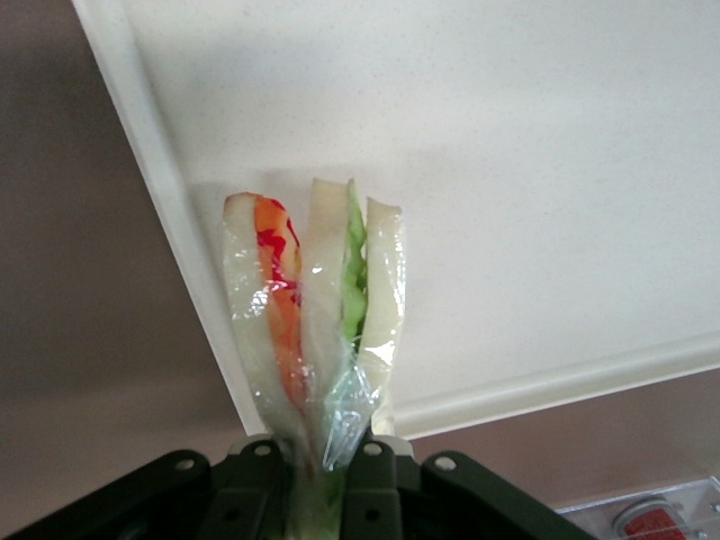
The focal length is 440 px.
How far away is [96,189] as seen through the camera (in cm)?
16.7

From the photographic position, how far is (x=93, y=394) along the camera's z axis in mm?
215

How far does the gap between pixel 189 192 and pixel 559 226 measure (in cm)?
16.7

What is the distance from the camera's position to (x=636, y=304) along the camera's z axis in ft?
0.800

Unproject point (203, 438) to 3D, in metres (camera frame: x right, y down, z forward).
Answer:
(-0.090, 0.091, 0.243)

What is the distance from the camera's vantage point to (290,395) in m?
0.117

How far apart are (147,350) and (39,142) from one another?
9.9 centimetres

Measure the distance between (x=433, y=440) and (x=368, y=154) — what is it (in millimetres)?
189

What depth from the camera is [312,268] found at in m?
0.133

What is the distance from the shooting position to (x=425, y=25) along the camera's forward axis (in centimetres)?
15.5

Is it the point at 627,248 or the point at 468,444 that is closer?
the point at 627,248

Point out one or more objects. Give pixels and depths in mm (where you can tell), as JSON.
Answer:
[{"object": "cream rectangular tray", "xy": [540, 203], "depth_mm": 200}, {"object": "film-wrapped triangular sandwich", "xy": [315, 326]}]

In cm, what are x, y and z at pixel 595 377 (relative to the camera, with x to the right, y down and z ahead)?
(14.4, 6.3, 26.9)

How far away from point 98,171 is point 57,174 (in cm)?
1.4

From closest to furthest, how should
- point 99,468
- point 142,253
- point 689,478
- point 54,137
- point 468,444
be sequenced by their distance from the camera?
point 54,137
point 142,253
point 99,468
point 468,444
point 689,478

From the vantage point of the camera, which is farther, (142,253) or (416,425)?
(416,425)

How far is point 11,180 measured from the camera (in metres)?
0.160

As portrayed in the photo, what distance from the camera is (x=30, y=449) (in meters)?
0.226
